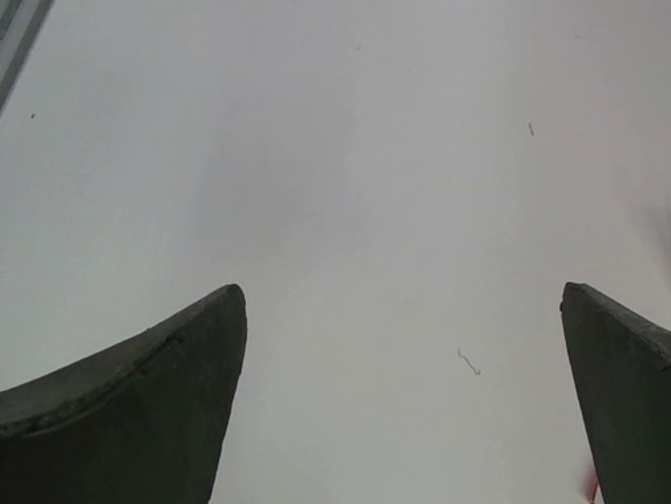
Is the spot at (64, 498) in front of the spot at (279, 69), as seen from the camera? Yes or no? yes
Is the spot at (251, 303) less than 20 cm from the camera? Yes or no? no
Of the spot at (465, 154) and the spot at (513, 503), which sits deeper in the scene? spot at (465, 154)
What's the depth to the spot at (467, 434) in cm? 38.3
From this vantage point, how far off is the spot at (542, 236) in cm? 44.1
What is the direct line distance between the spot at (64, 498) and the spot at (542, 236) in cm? 41.7
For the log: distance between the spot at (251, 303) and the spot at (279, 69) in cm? 19.4
